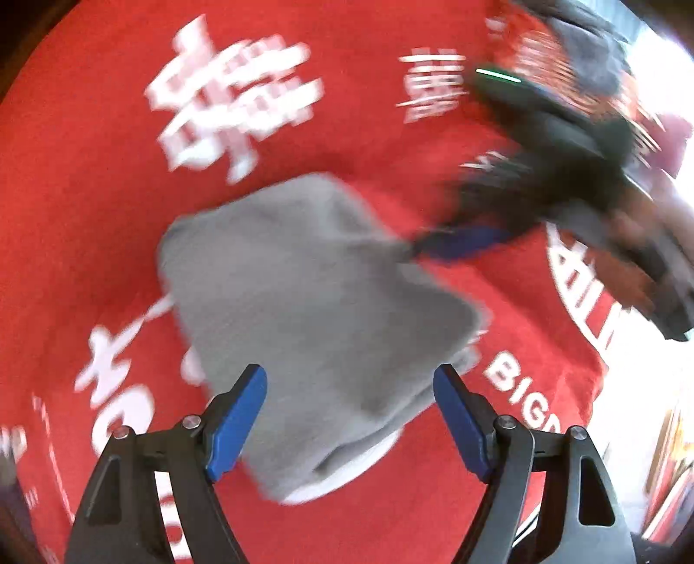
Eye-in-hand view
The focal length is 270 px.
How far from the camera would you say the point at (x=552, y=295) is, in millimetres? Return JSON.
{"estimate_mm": 252}
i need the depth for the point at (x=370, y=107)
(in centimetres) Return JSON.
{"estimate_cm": 30.5}
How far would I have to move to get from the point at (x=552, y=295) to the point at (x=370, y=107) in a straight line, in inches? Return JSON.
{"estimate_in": 13.4}
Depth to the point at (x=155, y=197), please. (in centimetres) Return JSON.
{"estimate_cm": 21.3}
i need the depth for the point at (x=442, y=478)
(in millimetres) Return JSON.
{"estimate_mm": 166}
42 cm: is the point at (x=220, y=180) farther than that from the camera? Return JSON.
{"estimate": false}
